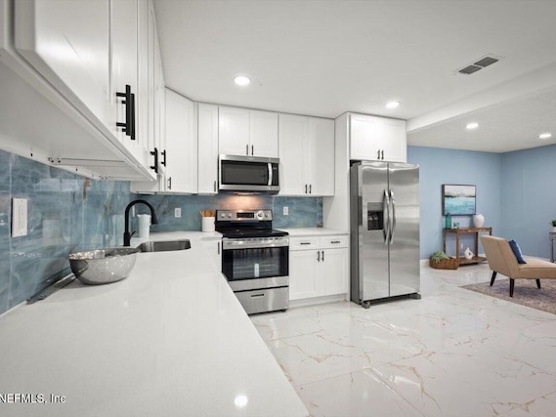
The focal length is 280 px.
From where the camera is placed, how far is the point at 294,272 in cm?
319

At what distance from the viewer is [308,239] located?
327 cm

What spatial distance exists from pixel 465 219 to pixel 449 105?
11.2 feet

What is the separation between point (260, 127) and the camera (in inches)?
131

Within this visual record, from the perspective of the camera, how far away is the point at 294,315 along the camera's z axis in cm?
302

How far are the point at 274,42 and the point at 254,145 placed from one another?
1388 millimetres

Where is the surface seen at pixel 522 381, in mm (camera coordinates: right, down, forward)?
(1652, 1172, 1910)

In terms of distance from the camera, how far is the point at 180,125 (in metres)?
2.91

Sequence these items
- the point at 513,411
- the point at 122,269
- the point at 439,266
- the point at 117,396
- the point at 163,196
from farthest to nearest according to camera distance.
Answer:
the point at 439,266 > the point at 163,196 > the point at 513,411 > the point at 122,269 > the point at 117,396

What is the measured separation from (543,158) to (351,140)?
4725 mm

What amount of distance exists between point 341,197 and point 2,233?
322 cm

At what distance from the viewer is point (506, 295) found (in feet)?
12.0

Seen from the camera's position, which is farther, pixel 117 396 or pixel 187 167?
pixel 187 167

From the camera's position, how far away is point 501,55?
2224 millimetres

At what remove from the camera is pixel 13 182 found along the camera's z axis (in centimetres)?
81

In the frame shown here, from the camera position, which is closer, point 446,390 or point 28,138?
point 28,138

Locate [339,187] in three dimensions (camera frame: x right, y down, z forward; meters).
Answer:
(0.79, -0.28, 3.59)

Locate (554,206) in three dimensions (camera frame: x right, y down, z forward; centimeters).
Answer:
(525, -4, 538)

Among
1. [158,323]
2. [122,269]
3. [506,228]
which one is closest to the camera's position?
[158,323]

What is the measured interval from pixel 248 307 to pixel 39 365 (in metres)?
2.57

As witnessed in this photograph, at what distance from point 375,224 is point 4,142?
3277 millimetres

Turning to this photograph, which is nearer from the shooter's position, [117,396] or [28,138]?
[117,396]

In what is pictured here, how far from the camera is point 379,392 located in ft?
5.82
